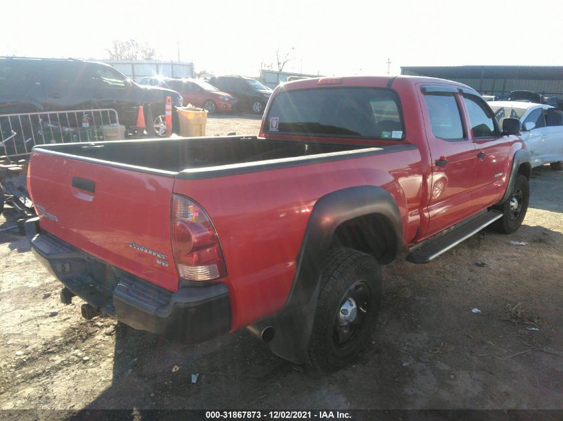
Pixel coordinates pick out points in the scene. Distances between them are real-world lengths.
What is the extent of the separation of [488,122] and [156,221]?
13.3 feet

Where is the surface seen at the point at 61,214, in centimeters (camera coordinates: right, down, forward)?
(-142, 3, 258)

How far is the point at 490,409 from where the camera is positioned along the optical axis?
2.41 m

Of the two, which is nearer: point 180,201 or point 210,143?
point 180,201

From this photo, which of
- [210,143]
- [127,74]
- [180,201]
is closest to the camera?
[180,201]

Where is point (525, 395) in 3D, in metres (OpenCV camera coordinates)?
(1.55, 1.18, 2.53)

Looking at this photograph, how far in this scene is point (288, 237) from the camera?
2.12 m

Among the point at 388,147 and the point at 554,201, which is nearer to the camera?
the point at 388,147

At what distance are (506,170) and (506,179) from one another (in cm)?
12

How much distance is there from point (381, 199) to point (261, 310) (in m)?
1.12

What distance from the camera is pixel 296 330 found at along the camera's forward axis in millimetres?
2316

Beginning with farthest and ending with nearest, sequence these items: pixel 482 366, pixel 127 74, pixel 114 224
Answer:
pixel 127 74 > pixel 482 366 > pixel 114 224

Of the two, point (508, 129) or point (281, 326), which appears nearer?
point (281, 326)

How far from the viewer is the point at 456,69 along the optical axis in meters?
27.9

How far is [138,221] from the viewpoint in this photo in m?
2.02

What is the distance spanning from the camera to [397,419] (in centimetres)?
231

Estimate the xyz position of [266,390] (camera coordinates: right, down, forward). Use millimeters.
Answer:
(-96, 1135, 2502)

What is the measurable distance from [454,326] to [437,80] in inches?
88.1

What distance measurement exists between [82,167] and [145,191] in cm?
64

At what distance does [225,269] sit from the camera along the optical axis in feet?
6.24

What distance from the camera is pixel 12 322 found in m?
3.10

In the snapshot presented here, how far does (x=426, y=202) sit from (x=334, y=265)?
1.26 m

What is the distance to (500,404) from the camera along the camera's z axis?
246 centimetres
